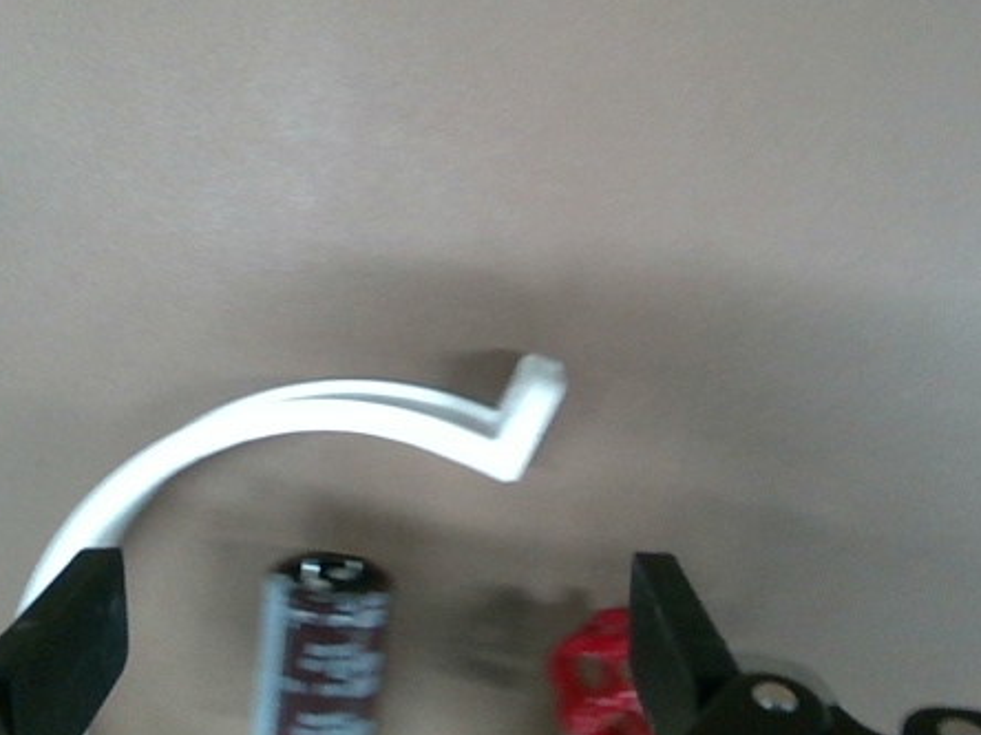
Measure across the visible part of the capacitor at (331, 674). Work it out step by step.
True size: about 2.9 cm
Edges: (258, 667), (381, 679)
Size in pixels = sqrt((381 - 258)^2 + (679 - 667)^2) = 124 px
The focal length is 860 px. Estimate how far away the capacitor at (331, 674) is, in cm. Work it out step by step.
Depth = focal length * true size / size in pixels = 860 * 2.9 / 124 = 20.1 cm
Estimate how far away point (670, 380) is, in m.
0.216
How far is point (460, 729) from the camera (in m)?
0.221
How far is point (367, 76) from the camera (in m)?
0.219
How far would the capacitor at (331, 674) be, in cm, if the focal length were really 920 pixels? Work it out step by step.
Depth = focal length * true size / size in pixels = 920 * 2.9 / 124 = 21.5 cm
